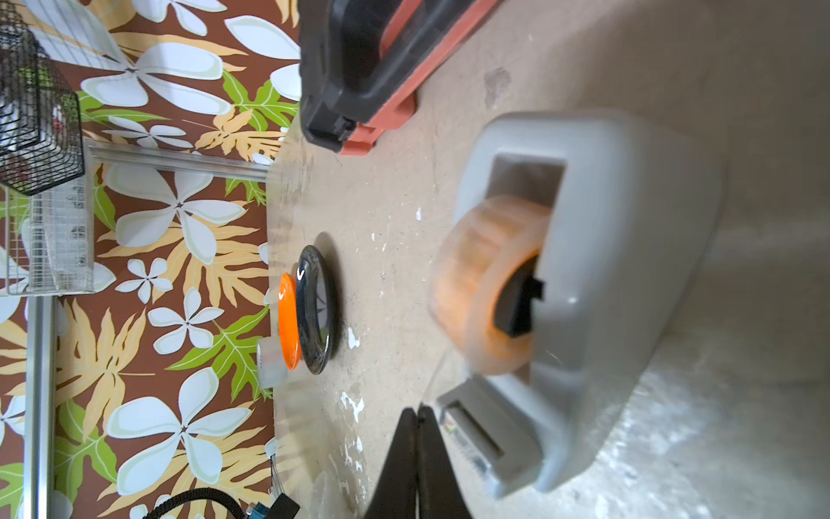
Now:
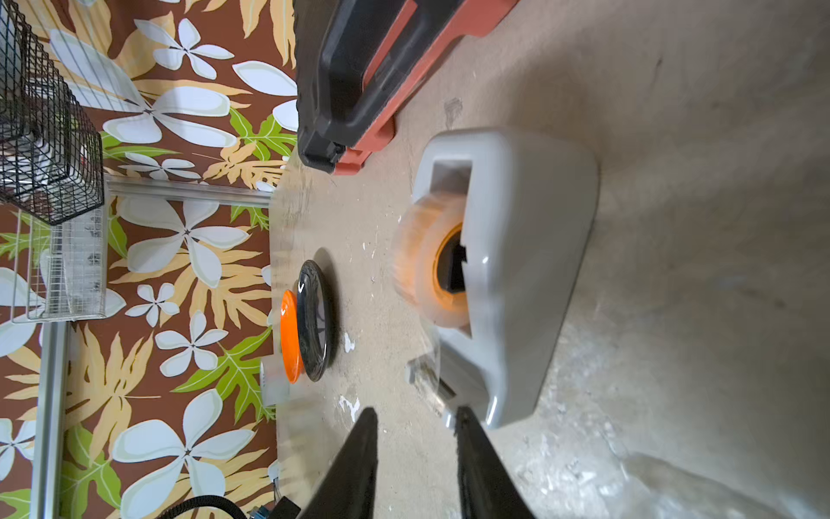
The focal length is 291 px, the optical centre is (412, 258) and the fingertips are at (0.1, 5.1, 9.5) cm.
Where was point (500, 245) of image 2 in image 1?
[595, 285]
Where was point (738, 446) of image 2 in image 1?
out of view
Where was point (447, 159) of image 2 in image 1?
[517, 154]
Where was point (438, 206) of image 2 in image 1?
[507, 223]
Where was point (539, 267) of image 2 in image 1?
[637, 309]
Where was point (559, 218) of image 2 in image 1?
[674, 245]
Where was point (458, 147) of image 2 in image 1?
[539, 138]
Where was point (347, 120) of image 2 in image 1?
[362, 90]
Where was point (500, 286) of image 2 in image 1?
[585, 336]
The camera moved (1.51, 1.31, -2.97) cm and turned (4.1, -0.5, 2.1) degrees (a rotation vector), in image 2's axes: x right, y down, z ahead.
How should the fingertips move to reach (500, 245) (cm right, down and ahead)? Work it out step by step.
Match in image 1: (595, 285)
Lens distortion: small
Without the rotation = (595, 285) rotated by (-4.1, 0.5, -2.1) degrees = (601, 299)
Disparity in x = 601 − 500 = 101 px
Pixels from centre = 601 − 412 = 189 px
Depth = (focal length × move right − pixels from centre × move ahead) ÷ disparity = (291 × 1.51 − 189 × (-2.97)) ÷ 101 = (439.41 − (-561.33)) ÷ 101 = 1000.74 ÷ 101 = 9.9 cm
Right of the camera = (x − centre x) × depth ÷ focal length = (500 − 412) × 9.9 ÷ 291 = 3.0 cm
Down from the camera = (y − centre y) × depth ÷ focal length = (245 − 258) × 9.9 ÷ 291 = -0.4 cm
Offset = (right, down, depth) − fingertips = (3.0, -0.4, 9.9) − (0.1, 5.1, 9.5) = (2.9, -5.5, 0.4) cm
Between the fingers? no
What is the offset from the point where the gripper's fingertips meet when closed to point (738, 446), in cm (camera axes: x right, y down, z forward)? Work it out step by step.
Match in image 1: out of view, so can't triangulate
Depth by eye ≈ 8.2 cm
Right of the camera ≈ 9.3 cm
Down from the camera ≈ 5.0 cm
Offset = (right, down, depth) − fingertips = (9.3, 5.0, 8.2) − (0.1, 5.1, 9.5) = (9.2, -0.1, -1.3) cm
Between the fingers? no
